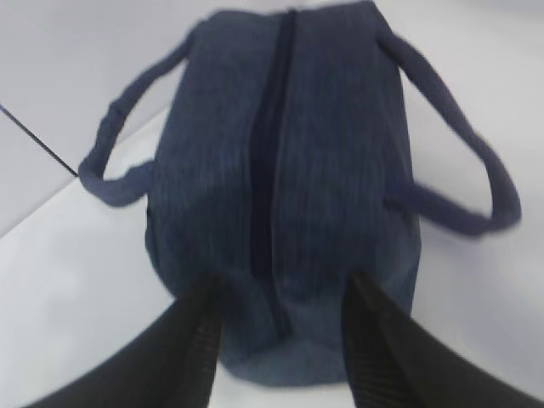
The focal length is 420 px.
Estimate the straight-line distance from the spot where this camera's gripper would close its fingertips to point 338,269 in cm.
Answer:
2.0

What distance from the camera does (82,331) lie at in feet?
1.199

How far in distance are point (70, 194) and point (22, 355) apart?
0.164 m

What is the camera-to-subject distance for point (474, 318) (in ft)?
1.010

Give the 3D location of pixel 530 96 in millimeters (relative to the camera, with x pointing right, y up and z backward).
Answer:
(250, 91, -408)

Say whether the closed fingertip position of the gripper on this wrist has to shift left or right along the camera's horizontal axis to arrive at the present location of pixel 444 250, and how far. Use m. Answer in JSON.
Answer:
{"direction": "right", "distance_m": 0.137}

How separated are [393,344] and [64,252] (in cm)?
40.6

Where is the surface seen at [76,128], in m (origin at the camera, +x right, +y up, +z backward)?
(-0.195, 0.061, -0.420)

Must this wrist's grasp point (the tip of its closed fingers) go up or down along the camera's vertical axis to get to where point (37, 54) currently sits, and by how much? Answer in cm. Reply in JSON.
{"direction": "up", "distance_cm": 14.6}

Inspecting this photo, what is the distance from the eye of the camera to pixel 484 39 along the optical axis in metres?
0.459

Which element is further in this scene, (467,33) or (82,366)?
(467,33)

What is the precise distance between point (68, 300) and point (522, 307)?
14.79 inches

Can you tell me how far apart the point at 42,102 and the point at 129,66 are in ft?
0.285

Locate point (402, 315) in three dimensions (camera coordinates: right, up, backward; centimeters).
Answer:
(2.8, -2.7, -9.1)

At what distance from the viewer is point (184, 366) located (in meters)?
0.082

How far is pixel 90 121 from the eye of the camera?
0.426m

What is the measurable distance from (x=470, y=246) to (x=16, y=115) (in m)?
0.406

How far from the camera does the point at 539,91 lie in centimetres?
40.9

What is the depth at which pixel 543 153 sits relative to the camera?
0.371 m

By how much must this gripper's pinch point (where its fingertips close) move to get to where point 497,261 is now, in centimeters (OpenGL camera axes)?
(17.3, -2.3, -20.7)

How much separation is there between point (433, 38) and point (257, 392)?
40.8cm

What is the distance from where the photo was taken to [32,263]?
41.3 cm

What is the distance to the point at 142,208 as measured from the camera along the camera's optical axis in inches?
16.70
